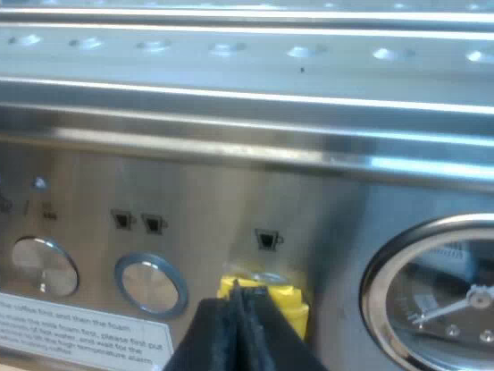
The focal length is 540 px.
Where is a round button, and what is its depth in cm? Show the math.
Pixel: (38, 257)
Endpoints: (20, 239), (73, 291)
Apparent size = √((73 - 20)² + (291 - 239)²) = 74 px
Real size ≈ 1.9 cm
Depth = focal length × real size / apparent size = 540 × 1.9 / 74 = 13.9 cm
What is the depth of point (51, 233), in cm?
13.8
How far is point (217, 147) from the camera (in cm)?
11.0
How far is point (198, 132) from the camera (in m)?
0.109
